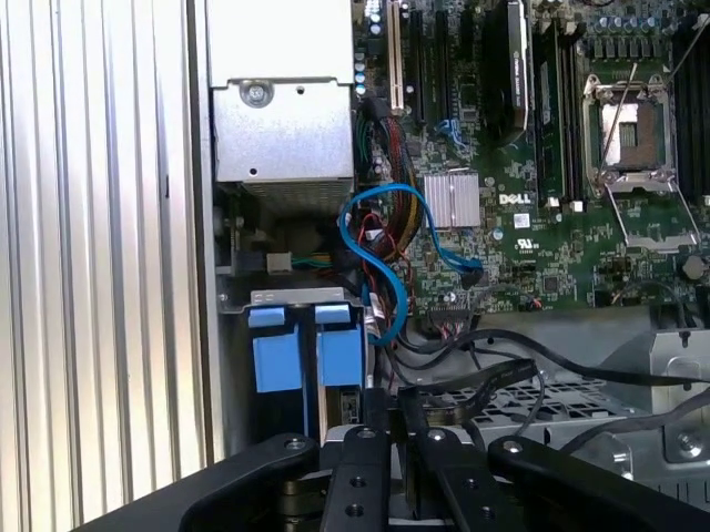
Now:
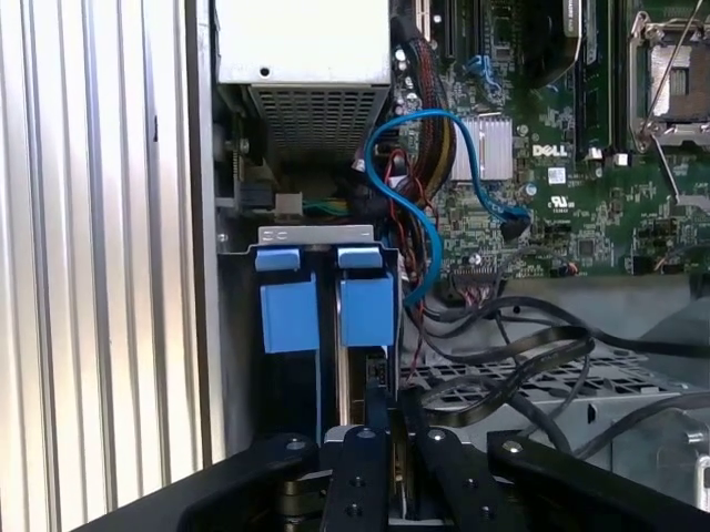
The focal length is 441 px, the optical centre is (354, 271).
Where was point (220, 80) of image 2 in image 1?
[218, 179]
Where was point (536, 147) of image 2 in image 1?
[502, 196]
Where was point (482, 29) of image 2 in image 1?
[449, 96]
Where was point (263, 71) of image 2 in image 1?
[252, 171]
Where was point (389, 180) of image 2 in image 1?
[365, 237]
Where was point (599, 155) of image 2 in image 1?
[557, 203]
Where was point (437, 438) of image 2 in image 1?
on the gripper
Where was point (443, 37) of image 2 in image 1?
[415, 103]
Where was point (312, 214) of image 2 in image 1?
[300, 268]
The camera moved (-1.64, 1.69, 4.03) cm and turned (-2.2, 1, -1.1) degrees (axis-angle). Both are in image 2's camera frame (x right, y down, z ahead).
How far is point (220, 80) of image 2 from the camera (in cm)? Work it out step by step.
Same point in image 1: (218, 179)
Lens distortion: small
With the camera's turn undone = (218, 179) rotated by (2.2, -1, 1.1) degrees = (210, 158)
Parallax in y = 158 - 80 = 78 px
Pixels from centre = 158 - 271 = -113 px
Depth = (focal length × move down - pixels from centre × move ahead) / parallax = (441 × 1.69 - (-113) × 4.03) / 78 = (745.29 - (-455.39)) / 78 = 1200.68 / 78 = 15.4 cm
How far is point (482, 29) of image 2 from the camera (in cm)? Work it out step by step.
Same point in image 1: (449, 96)
Lens distortion: small
With the camera's turn undone = (449, 96) rotated by (2.2, -1, 1.1) degrees = (446, 79)
Parallax in y = 79 - 29 = 50 px
Pixels from centre = 79 - 271 = -192 px
Depth = (focal length × move down - pixels from centre × move ahead) / parallax = (441 × 1.69 - (-192) × 4.03) / 50 = (745.29 - (-773.76)) / 50 = 1519.05 / 50 = 30.4 cm
